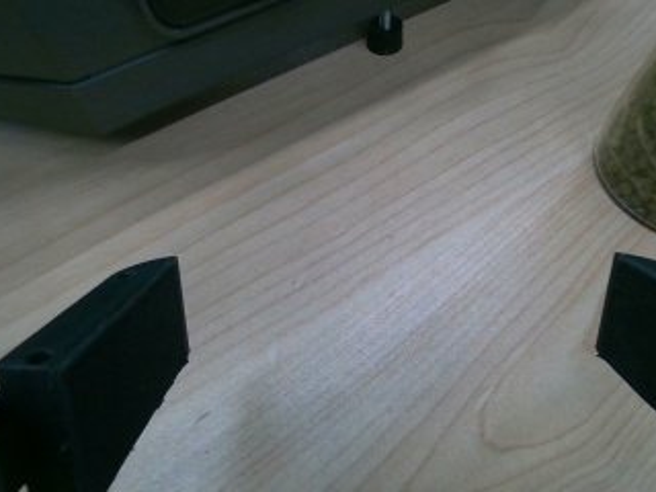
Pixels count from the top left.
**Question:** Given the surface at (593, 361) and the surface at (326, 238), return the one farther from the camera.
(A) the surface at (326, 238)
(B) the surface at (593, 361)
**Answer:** A

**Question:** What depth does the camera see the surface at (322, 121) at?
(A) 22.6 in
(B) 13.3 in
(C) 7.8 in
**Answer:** C

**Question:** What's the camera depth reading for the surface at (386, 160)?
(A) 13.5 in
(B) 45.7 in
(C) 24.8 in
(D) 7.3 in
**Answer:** D

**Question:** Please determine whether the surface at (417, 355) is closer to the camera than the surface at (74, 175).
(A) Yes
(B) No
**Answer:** A

